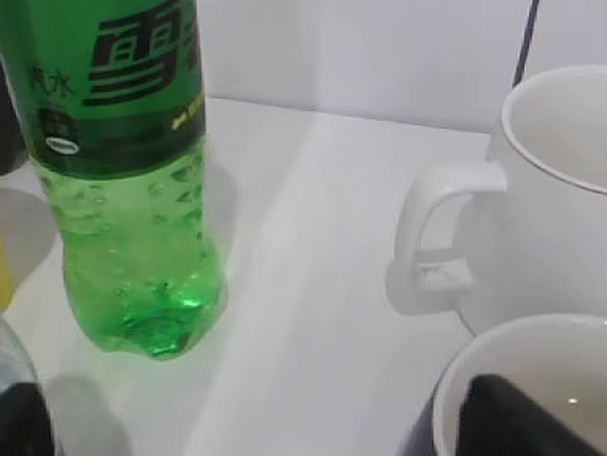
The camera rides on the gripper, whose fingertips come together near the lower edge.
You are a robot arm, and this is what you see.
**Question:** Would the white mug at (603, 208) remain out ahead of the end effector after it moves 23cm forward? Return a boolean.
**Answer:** false

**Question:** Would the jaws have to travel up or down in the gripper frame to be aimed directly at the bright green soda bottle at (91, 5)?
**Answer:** up

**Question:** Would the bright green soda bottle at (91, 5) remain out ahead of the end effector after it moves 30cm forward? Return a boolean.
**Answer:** false

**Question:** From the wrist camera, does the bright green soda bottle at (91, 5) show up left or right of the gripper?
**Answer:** left

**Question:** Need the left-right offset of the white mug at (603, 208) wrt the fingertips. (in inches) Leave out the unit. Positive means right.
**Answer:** 4.2

